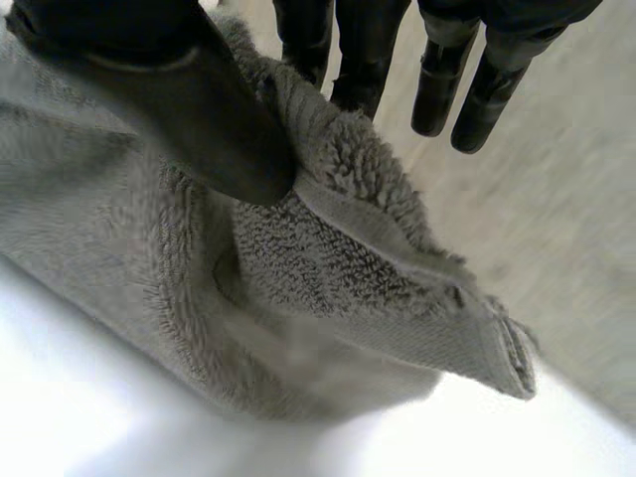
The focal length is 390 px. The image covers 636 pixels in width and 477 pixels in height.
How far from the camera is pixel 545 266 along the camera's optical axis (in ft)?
1.794

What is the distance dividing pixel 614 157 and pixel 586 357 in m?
0.267

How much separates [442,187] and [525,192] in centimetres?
11.8

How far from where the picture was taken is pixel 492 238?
58.3 centimetres

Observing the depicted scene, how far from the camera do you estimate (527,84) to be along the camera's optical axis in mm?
547

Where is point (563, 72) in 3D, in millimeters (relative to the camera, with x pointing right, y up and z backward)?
(337, 220, -523)

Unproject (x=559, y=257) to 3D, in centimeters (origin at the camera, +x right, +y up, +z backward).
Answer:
(33.9, -3.1, -53.6)

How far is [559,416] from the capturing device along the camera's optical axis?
45.5cm

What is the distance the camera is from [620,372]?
506 millimetres

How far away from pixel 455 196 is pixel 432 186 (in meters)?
0.040

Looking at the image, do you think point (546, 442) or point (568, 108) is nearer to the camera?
point (546, 442)

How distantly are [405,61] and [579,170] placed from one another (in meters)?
0.312

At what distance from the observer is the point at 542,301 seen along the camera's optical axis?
551 mm

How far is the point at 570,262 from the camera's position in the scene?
1.737 feet

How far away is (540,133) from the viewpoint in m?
0.542
